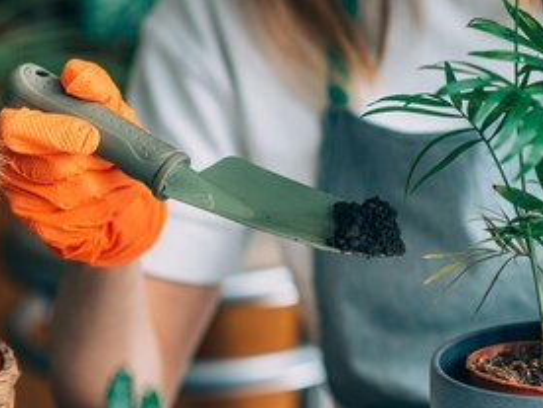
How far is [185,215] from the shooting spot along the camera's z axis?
1.61 meters

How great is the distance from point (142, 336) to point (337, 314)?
0.83 feet

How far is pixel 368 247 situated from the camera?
98 cm

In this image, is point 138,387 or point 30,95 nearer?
point 30,95

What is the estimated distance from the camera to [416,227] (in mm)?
1595

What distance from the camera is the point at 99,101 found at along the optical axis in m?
1.12

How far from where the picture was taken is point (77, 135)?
1065 millimetres

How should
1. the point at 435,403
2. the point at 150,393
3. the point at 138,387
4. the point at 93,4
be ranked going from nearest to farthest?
the point at 150,393
the point at 435,403
the point at 138,387
the point at 93,4

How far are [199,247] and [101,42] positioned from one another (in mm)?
1022

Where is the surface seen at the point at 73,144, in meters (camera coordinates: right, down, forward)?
(-0.15, -0.04, 1.07)

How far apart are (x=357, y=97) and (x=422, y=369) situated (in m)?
0.32

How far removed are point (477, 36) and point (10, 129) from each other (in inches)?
27.8

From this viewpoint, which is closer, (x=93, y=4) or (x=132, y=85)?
(x=132, y=85)

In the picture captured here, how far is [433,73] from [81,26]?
1082 millimetres

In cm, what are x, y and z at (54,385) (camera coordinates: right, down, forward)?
(-24, 20, 154)

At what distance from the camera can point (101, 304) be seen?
1494 millimetres

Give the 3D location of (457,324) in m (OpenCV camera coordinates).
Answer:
(0.21, 0.14, 1.62)

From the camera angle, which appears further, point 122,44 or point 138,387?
point 122,44

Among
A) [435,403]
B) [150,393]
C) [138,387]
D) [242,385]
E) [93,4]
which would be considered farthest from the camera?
[93,4]

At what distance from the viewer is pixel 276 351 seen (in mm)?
2084

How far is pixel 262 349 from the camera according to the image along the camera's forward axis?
2.08m

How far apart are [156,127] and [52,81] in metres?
0.56

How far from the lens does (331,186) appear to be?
5.38 ft
